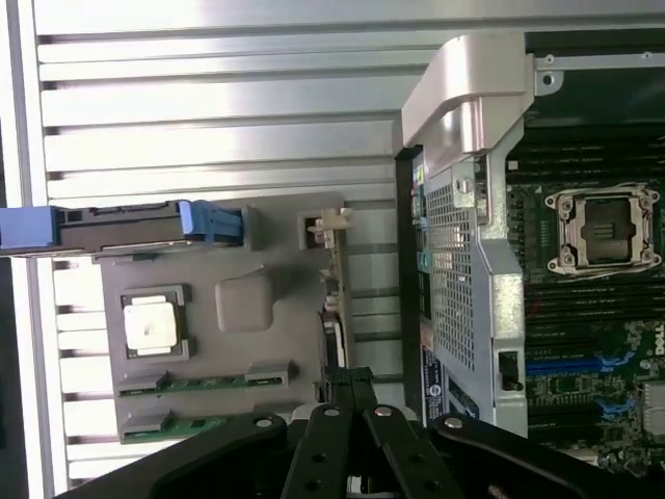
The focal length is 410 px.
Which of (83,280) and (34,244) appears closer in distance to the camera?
(34,244)

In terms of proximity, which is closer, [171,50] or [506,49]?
[506,49]

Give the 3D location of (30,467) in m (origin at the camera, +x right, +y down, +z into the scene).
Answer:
(-0.273, 0.194, 0.368)

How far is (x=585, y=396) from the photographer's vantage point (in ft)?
1.181

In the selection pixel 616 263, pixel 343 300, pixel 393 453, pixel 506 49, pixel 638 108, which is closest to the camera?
pixel 393 453

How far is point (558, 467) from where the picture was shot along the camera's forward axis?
0.266 feet

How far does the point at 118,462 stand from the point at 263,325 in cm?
26.2

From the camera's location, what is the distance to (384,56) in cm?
36.6

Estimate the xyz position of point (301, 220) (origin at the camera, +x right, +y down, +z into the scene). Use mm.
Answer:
(-24, -26, 325)

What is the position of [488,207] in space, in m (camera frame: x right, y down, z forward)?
(0.084, -0.025, 0.217)

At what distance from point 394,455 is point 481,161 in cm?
17.5

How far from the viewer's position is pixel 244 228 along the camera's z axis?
32.5cm

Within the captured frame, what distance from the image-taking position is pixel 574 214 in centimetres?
34.9

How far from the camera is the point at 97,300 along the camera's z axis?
36.6 centimetres

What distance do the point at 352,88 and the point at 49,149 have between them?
27.7 centimetres

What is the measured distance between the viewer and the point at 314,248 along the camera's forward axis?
1.181 feet

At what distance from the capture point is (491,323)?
0.204 metres

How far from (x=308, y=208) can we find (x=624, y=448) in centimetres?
35.5

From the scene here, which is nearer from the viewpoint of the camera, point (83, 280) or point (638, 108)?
point (638, 108)

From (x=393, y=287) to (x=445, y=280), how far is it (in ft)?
0.316

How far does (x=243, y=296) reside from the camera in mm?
224

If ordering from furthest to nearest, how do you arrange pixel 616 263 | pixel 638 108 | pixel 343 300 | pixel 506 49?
1. pixel 616 263
2. pixel 638 108
3. pixel 343 300
4. pixel 506 49

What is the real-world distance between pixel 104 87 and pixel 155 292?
0.623 feet
